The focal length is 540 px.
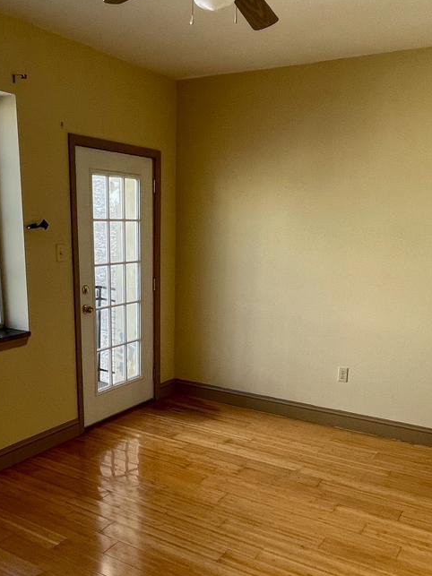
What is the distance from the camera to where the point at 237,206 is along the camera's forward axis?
4.54 metres

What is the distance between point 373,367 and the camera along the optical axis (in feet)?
13.3

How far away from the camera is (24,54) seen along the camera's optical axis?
3330mm

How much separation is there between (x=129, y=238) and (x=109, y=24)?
4.92ft

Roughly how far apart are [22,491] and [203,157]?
9.78 feet

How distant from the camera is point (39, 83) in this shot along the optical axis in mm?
3441

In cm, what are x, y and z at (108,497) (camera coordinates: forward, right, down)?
(298, -64, 125)

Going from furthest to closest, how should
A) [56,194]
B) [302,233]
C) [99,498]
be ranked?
[302,233], [56,194], [99,498]

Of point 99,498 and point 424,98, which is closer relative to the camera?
point 99,498

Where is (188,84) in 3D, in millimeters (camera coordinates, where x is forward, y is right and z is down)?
(4692, -244, -1618)

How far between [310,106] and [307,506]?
9.29 ft

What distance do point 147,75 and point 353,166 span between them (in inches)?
67.9

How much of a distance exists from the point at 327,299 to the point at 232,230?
98 cm

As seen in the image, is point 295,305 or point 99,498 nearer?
point 99,498

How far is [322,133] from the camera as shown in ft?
13.6

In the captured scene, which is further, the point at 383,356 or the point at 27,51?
the point at 383,356

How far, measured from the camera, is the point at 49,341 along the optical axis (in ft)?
11.8

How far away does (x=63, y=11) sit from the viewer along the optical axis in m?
3.18

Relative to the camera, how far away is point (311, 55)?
3.97 m

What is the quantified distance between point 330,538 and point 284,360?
1.88m

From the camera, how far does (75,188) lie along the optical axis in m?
3.71

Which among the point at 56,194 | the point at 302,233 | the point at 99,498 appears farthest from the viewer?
the point at 302,233

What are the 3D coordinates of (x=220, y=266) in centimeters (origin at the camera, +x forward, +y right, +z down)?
(466, 3, -14)
